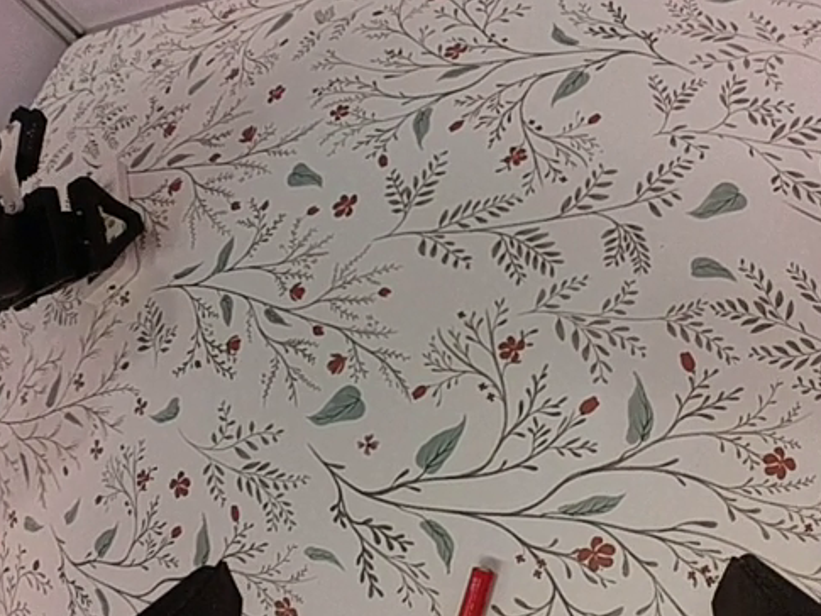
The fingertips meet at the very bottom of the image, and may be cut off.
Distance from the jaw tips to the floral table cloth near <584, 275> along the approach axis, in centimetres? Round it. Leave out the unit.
20
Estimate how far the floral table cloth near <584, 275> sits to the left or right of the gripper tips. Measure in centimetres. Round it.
6 to the right
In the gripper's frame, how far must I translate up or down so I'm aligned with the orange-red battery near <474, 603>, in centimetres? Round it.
13 down
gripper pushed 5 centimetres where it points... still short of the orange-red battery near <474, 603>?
Yes.
